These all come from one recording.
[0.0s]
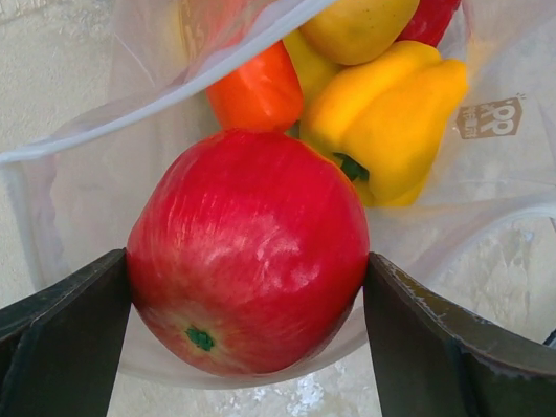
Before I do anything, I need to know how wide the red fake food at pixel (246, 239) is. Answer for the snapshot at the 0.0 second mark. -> 66 mm
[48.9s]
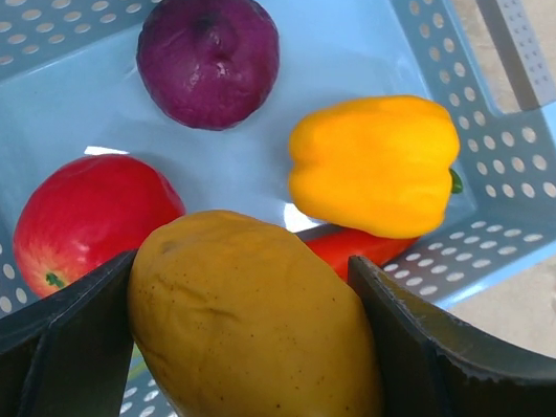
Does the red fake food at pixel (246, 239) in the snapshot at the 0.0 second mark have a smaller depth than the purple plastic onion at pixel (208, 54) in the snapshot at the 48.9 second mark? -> yes
